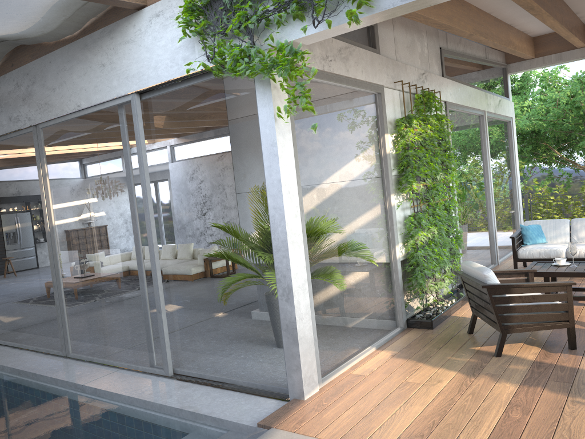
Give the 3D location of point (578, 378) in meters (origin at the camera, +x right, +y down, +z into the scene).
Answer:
(2.16, 1.20, 3.82)

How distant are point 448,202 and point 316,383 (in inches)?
131

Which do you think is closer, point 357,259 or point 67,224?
point 357,259

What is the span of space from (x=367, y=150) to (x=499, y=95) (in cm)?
559

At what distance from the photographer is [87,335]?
223 inches

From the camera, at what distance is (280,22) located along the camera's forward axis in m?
3.64

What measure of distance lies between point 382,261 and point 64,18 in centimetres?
395

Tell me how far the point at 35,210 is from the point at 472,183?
20.4 ft

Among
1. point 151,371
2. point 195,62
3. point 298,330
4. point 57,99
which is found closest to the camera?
point 298,330

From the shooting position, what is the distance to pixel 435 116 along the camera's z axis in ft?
20.7

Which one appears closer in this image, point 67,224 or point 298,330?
point 298,330

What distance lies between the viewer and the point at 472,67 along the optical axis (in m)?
8.32

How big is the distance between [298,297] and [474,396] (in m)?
1.47

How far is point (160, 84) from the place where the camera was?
4548mm

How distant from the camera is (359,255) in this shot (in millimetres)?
4887

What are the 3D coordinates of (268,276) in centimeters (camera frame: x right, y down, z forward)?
(-19, 47, 415)

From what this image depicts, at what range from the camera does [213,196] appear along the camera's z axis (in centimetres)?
442

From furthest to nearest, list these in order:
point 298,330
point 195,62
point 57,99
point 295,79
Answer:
point 57,99, point 195,62, point 298,330, point 295,79

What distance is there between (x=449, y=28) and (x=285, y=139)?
3179 millimetres

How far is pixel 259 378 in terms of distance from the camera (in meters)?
4.33

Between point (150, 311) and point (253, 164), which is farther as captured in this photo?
point (150, 311)

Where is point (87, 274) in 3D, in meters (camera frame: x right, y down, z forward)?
(-2.25, 0.60, 5.54)

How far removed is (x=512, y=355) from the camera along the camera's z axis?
443 cm
